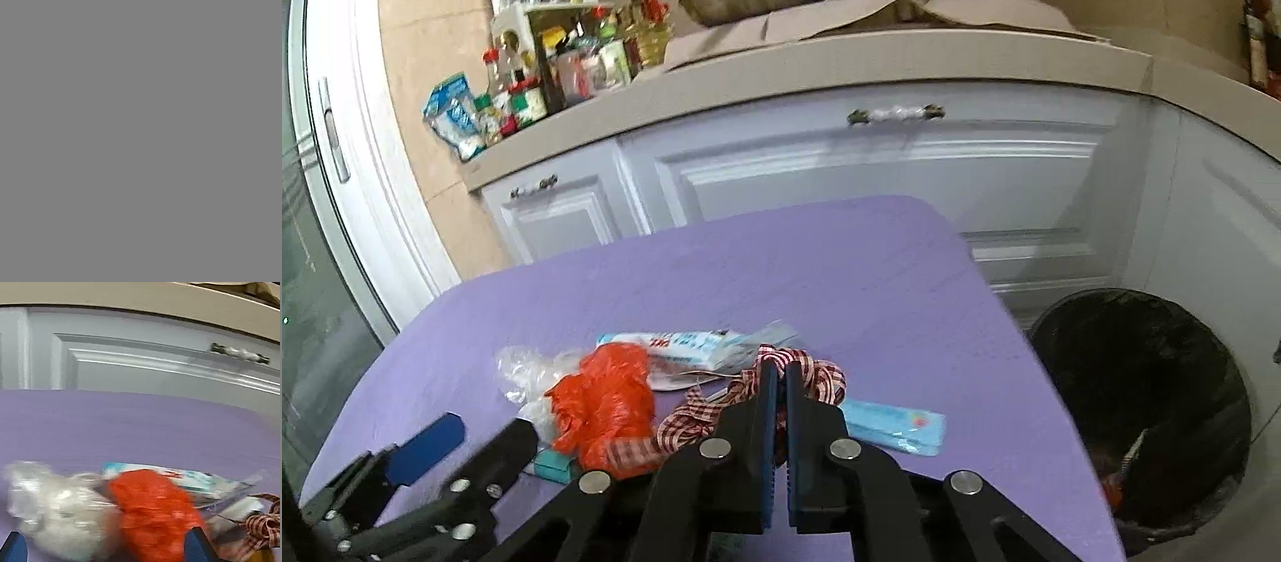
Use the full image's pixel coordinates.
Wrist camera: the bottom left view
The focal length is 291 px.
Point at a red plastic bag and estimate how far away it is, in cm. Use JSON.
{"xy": [155, 533], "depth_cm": 15.2}
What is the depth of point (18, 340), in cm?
48.8
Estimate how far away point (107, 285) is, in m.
0.42
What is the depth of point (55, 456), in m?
0.27
